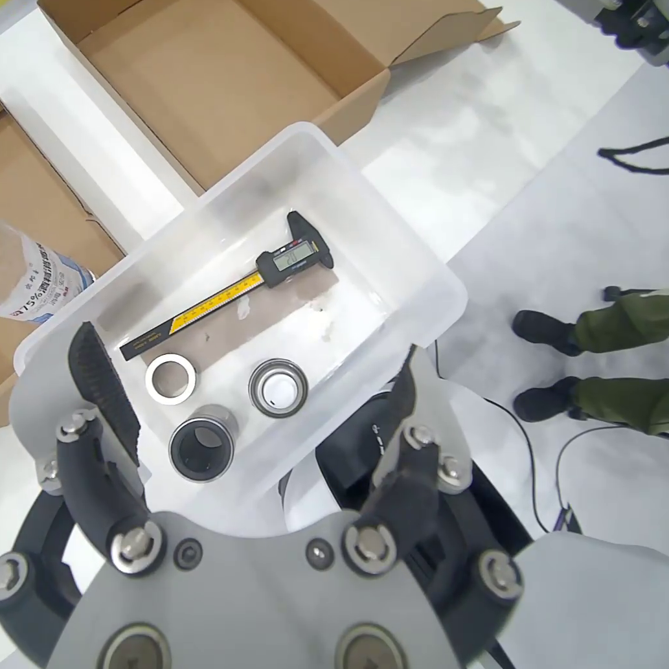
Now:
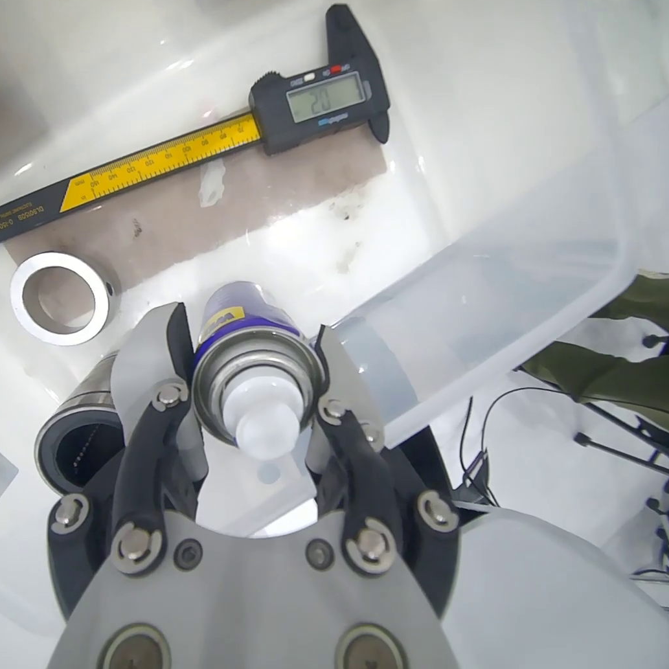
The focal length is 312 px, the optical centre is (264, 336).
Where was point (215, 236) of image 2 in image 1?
[249, 333]
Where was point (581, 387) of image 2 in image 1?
[647, 417]
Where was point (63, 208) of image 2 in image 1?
[170, 332]
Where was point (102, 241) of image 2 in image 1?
[189, 346]
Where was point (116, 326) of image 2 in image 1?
[199, 391]
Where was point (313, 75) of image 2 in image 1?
[284, 248]
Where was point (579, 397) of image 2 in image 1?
[648, 427]
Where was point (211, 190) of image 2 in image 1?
[243, 310]
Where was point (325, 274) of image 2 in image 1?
[316, 344]
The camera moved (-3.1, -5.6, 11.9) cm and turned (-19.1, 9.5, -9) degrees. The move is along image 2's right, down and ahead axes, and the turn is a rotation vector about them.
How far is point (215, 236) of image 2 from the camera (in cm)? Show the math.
In image 1: (249, 333)
Lens distortion: small
With the camera's turn undone = (249, 333) rotated by (19.1, -9.5, 9) degrees = (203, 217)
Parallax in y = 217 - 236 = -19 px
Pixels from centre = 217 - 336 = -119 px
Depth = (focal length × move down - pixels from centre × move ahead) / parallax = (312 × (-5.6) - (-119) × 11.9) / (-19) = (-1747.2 - (-1416.1)) / (-19) = -331.1 / (-19) = 17.4 cm
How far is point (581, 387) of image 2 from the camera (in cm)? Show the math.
In image 1: (647, 417)
Lens distortion: too large to triangulate
Estimated depth ≈ 78.1 cm
